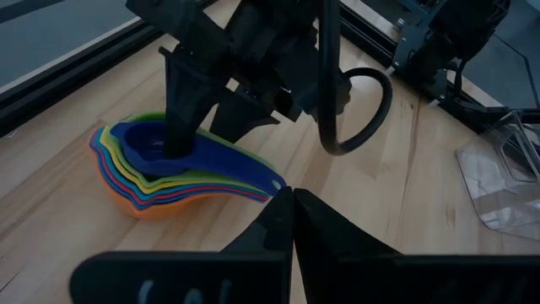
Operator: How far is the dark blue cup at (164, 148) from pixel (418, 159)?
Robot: 38.7 cm
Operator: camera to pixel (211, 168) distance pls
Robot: 20.8 cm
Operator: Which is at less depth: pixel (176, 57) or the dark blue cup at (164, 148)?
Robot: pixel (176, 57)
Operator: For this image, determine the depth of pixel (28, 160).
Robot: 22.7 cm
